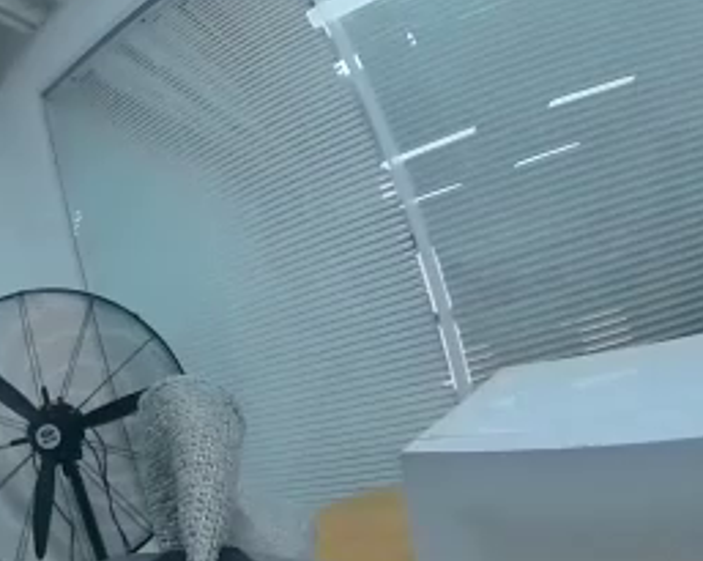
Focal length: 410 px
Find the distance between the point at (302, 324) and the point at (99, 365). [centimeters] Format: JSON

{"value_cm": 54.2}

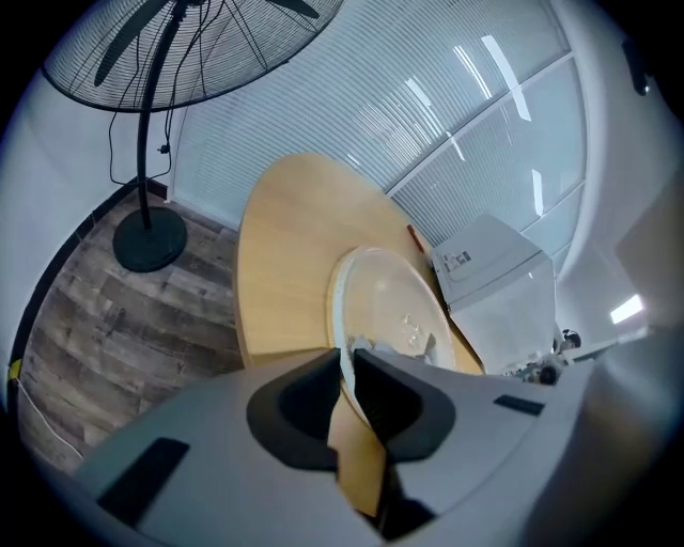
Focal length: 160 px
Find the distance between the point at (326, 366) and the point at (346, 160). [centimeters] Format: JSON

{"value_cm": 79.9}

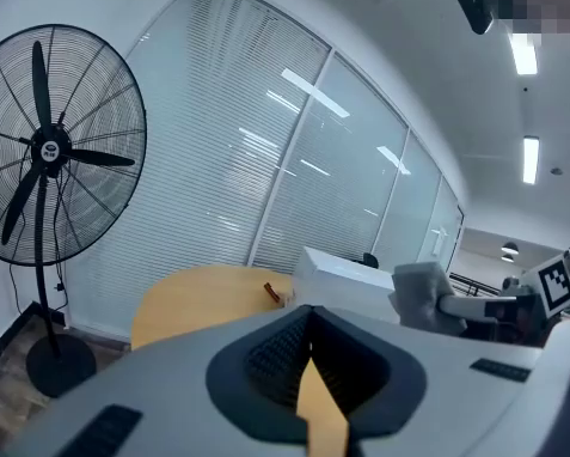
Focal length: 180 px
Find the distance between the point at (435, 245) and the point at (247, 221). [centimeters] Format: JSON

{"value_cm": 261.5}

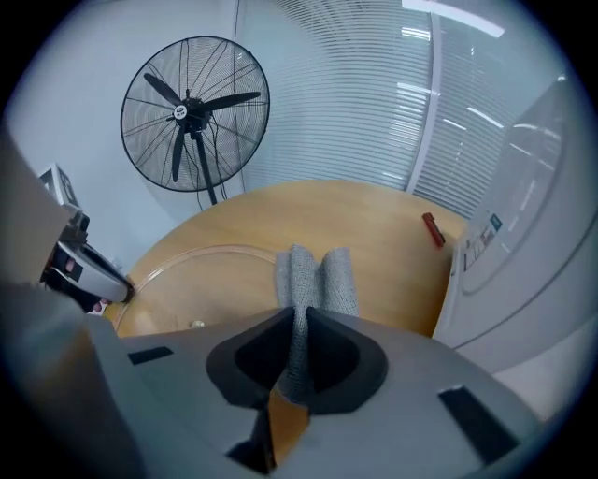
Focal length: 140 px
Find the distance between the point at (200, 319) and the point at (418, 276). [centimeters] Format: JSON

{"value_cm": 26.3}

